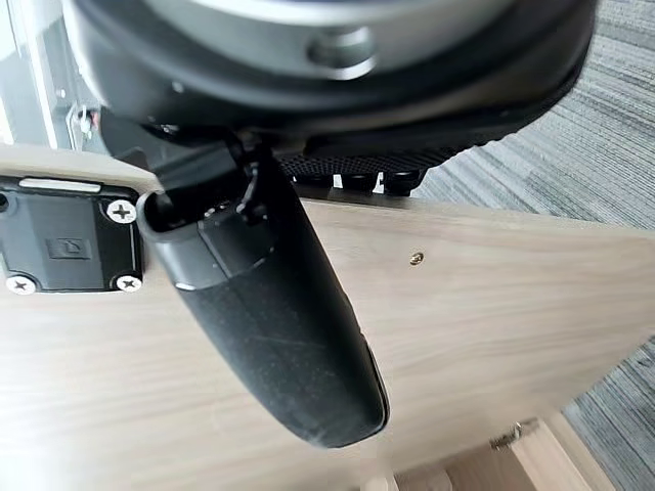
Measure how much further back the point at (125, 219) is relative to the point at (292, 339). Roughly is fine.
around 4 centimetres
Okay, the point at (558, 295) versus the point at (382, 253): which one's closer to the camera?
the point at (382, 253)
What's the camera's distance to the point at (355, 252)? Roughly is fine.
around 16 centimetres
Would you say the point at (16, 300) or the point at (319, 364) is farther from the camera?
the point at (16, 300)
How far is the point at (382, 253) located from the point at (125, 219)? Roughly is fine.
around 11 centimetres
